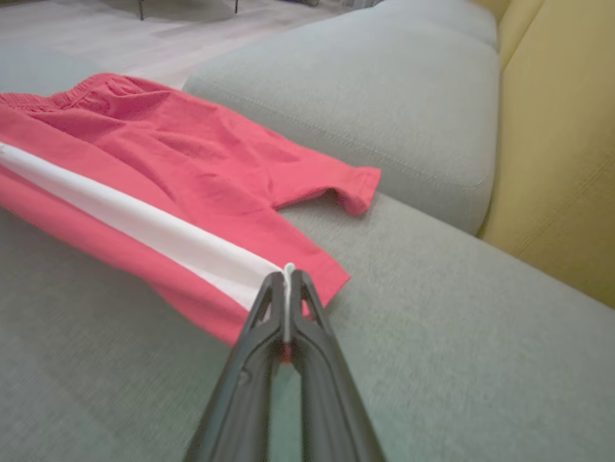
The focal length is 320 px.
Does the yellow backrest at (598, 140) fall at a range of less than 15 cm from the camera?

No

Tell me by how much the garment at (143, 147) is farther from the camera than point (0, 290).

8.3 cm

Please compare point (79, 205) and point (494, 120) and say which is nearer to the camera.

Point (79, 205)

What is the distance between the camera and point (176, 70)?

134.8 cm

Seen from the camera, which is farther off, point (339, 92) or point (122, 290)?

Point (339, 92)

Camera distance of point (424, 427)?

16.2 cm

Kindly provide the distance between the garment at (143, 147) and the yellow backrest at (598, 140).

44.8 cm

